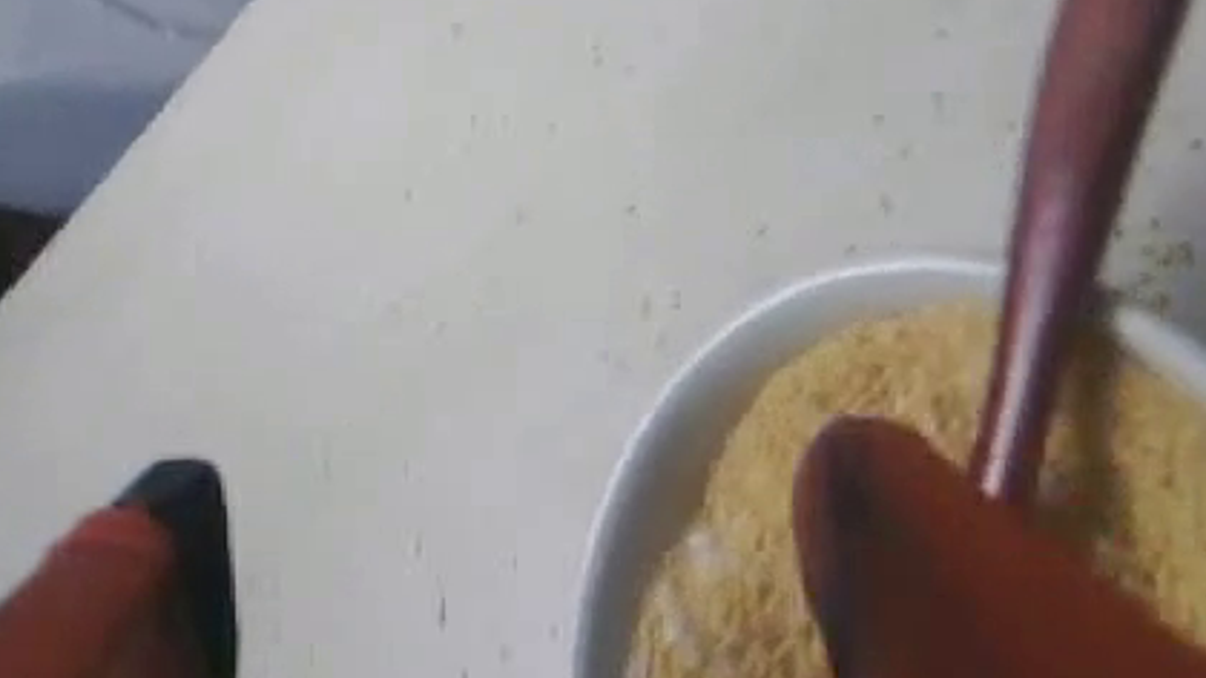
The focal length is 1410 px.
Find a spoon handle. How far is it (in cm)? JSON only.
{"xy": [1106, 30], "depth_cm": 15.1}
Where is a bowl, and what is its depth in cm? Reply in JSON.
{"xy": [638, 518], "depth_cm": 21.2}
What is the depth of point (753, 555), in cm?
20.0
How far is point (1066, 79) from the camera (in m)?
0.155
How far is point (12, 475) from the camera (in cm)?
61.2
